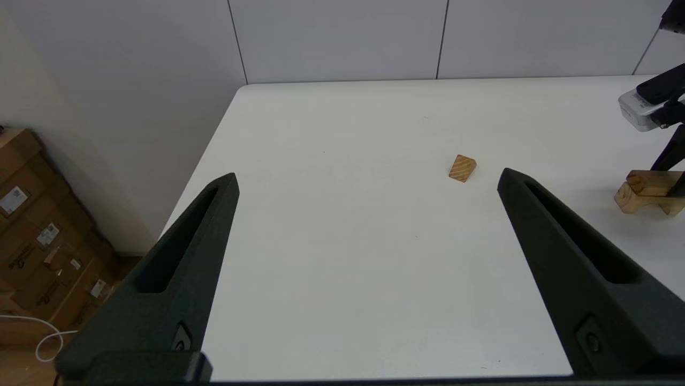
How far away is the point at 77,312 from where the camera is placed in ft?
3.576

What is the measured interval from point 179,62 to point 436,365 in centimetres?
71.4

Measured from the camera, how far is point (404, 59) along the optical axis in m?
0.690

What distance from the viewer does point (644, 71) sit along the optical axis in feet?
2.316

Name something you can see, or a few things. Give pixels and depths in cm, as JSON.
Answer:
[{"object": "arched block", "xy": [639, 201], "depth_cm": 41.0}, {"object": "slab", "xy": [654, 182], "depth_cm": 40.4}]

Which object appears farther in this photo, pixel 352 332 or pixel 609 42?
pixel 609 42

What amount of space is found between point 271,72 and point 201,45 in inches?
5.52

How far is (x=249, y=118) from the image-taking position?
2.018ft

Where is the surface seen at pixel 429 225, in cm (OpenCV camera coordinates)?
(10.1, 3.4, 42.2)

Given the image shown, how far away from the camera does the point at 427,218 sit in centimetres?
43.1

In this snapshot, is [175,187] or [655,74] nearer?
[655,74]

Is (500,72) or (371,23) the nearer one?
(371,23)

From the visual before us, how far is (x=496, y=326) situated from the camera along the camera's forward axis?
1.075 feet

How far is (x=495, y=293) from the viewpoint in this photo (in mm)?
354

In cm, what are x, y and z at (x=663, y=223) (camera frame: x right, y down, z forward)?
(38.5, 3.2, 41.7)

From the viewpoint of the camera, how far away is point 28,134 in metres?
0.899

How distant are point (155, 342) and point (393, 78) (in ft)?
2.368

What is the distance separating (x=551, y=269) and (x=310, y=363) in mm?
263
